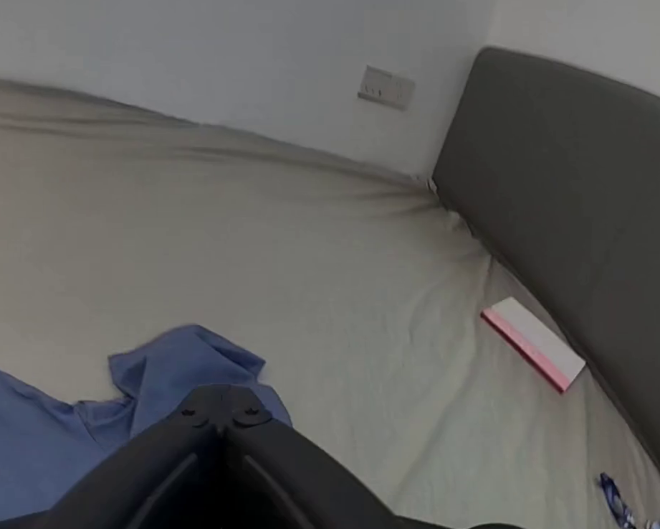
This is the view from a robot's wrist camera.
> how far the spot at pixel column 122, row 464 from the spot at pixel column 367, row 142
Give it in m.
1.296 metres
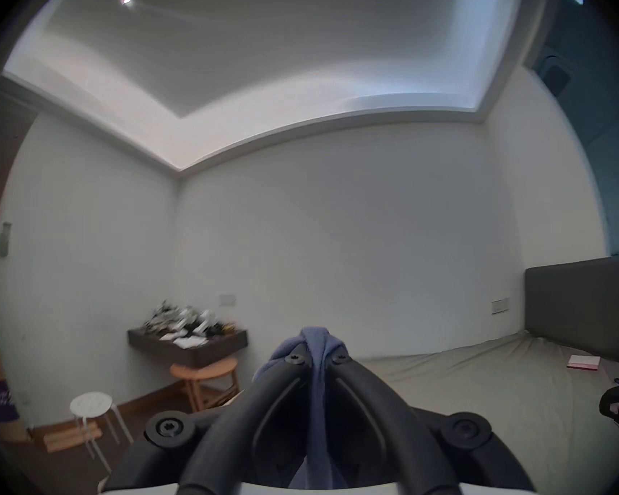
> how far the spot at pixel column 405, row 317 from the spot at pixel column 270, row 215
Give it in m.
1.283 metres
